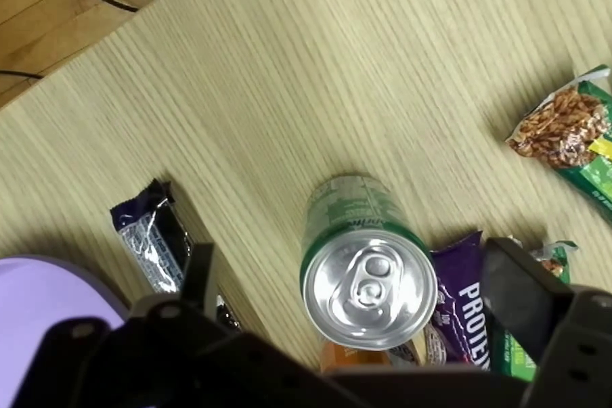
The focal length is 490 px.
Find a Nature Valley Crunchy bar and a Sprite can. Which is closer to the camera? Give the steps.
Nature Valley Crunchy bar: at (578, 132), depth ≈ 25.3 cm
Sprite can: at (367, 275), depth ≈ 20.0 cm
Comparison: 20.0 < 25.3
Answer: Sprite can
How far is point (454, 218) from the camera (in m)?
0.295
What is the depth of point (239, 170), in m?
0.300
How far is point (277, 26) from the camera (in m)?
0.274
